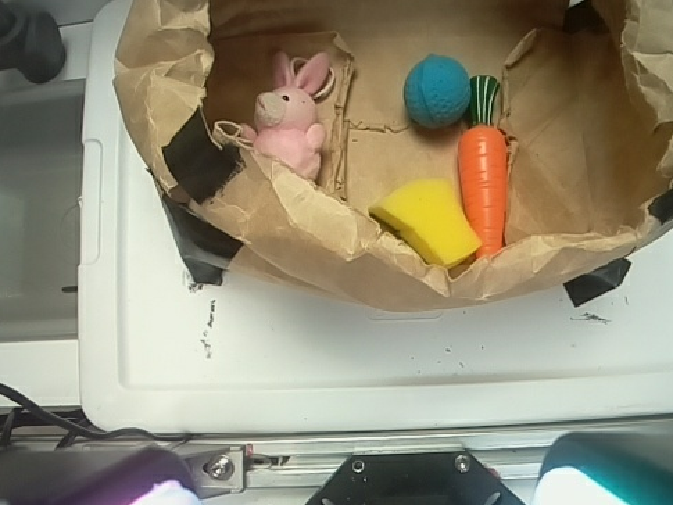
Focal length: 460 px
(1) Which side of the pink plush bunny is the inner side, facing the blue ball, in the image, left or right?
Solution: right
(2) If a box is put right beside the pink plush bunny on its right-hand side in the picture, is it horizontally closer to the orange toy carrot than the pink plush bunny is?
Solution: yes
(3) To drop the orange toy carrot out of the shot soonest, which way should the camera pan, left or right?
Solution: left
